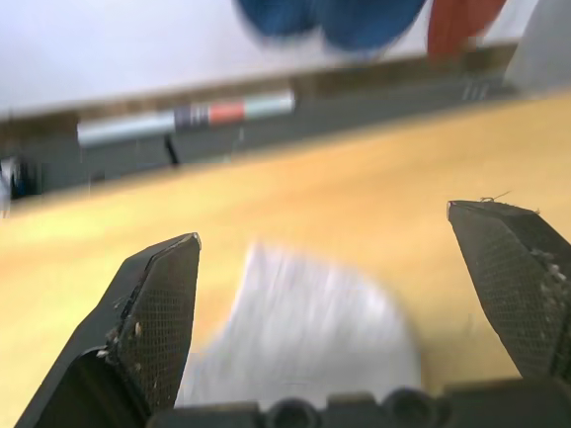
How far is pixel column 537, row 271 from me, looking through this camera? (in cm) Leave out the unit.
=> 6.7
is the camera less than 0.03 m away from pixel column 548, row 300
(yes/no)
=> no
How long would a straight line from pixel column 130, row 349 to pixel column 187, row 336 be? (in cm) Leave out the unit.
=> 2.7
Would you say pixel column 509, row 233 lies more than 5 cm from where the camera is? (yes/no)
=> yes
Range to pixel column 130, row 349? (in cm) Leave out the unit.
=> 6.5
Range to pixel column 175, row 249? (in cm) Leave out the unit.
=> 9.1
